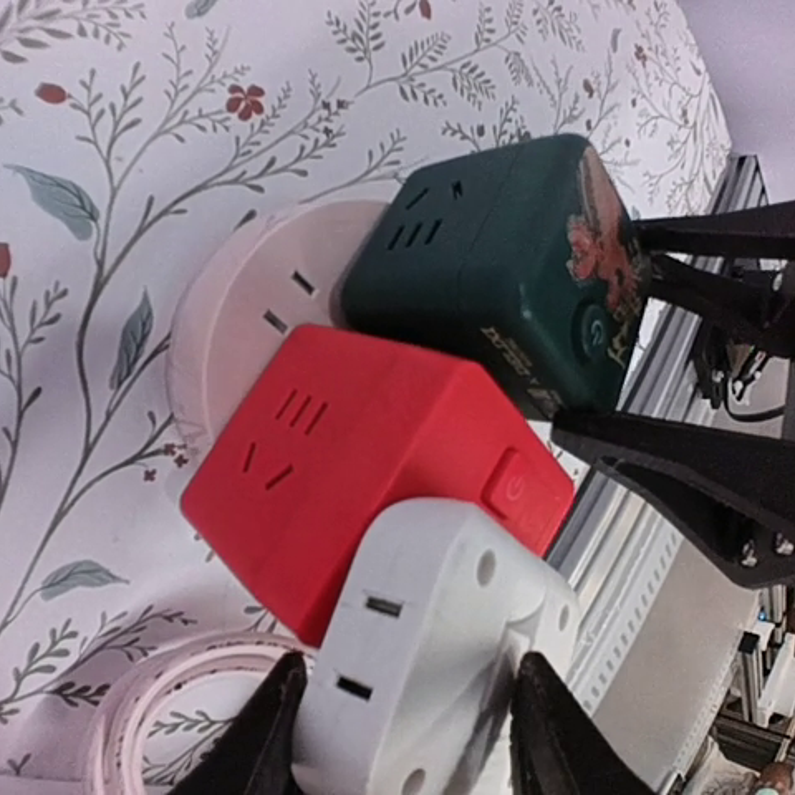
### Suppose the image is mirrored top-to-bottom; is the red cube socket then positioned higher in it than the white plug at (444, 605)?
no

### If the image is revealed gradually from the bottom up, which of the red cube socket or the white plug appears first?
the white plug

